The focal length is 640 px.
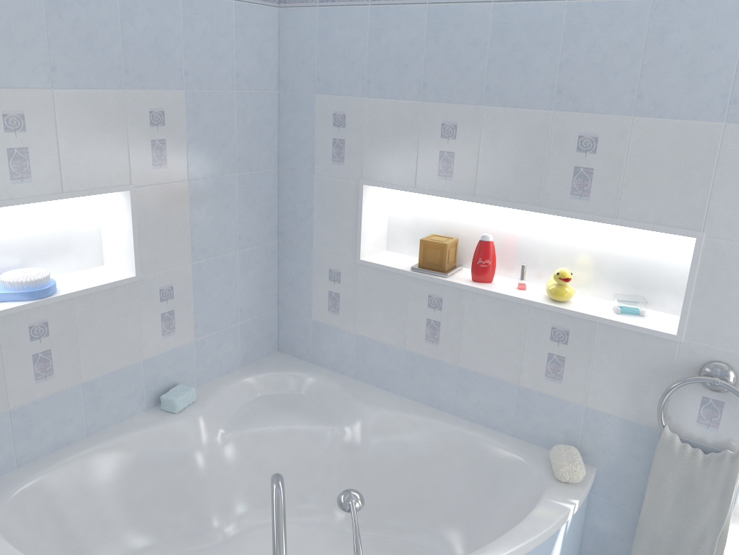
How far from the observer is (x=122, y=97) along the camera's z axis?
2.17 metres

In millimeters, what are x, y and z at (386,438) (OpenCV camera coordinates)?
(68, 646, 2573)

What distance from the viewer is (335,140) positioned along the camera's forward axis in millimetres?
2642

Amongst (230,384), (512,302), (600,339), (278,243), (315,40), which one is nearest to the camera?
(600,339)

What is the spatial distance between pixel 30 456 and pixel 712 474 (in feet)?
7.29

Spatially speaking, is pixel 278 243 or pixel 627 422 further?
pixel 278 243

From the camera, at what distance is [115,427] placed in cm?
240

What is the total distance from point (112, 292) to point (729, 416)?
210 cm

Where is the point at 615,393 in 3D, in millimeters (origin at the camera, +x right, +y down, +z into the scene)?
(842, 397, 2194)

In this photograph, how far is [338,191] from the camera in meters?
2.69

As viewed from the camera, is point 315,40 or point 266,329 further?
point 266,329

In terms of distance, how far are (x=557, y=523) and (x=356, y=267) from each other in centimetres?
127

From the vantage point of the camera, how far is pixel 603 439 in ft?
7.40

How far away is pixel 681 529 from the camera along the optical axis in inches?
82.4

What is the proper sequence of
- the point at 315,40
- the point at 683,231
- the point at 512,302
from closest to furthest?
the point at 683,231
the point at 512,302
the point at 315,40

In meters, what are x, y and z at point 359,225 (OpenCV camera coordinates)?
(-0.04, -0.22, 2.66)

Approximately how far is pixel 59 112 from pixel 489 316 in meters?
1.62

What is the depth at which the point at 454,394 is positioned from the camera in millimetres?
2581

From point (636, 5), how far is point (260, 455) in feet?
6.85

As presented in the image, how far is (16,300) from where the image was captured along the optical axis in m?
2.05

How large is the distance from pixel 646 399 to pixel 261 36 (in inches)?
79.2

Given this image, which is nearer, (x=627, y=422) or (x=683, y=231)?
(x=683, y=231)

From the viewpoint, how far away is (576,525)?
86.7 inches
